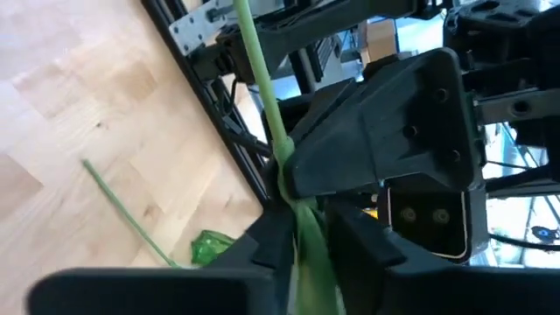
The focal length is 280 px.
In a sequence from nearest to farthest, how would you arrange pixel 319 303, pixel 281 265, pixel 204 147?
1. pixel 281 265
2. pixel 319 303
3. pixel 204 147

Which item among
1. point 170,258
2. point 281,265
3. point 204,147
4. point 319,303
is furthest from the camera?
point 204,147

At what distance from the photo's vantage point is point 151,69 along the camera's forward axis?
42.8 centimetres

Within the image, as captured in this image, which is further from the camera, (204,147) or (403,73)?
(204,147)

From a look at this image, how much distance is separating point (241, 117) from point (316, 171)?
515 millimetres

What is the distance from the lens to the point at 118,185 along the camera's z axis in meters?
0.36

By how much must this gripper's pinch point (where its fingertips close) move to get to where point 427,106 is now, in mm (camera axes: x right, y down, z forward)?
(47, -41, 2)

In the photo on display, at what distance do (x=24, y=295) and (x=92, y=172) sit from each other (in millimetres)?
132

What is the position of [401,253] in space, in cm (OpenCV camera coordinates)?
(2.6, 2.0, 6.2)

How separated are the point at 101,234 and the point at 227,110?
311 millimetres

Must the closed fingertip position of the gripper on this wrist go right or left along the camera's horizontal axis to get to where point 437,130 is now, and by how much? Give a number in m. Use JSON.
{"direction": "right", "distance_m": 0.051}

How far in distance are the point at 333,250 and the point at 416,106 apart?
6.6 centimetres

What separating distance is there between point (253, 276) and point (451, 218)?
154 millimetres

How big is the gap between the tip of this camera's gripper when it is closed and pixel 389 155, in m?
0.04

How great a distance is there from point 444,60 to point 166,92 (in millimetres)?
429

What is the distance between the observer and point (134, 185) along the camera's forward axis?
380mm

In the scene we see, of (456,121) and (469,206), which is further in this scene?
(469,206)

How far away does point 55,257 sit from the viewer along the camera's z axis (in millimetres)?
289

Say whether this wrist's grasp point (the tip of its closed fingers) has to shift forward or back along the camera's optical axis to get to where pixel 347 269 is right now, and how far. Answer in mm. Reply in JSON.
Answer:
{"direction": "back", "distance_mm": 31}

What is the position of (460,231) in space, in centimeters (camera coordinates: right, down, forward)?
(9.6, 3.8, 15.2)

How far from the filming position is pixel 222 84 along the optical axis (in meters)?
0.55

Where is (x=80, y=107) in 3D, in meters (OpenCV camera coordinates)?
(-0.235, -0.062, 0.327)

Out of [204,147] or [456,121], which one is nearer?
[456,121]

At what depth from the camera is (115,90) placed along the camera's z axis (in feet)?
1.21

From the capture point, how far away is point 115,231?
35.0 cm

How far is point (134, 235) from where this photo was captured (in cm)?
37.2

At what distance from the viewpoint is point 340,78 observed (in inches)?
52.39
